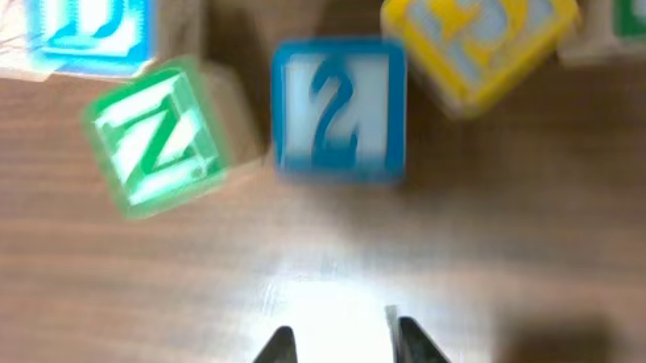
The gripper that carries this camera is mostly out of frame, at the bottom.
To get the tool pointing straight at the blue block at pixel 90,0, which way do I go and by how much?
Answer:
left 5.8cm and up 7.3cm
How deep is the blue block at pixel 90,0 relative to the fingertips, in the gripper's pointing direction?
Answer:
approx. 3.9cm
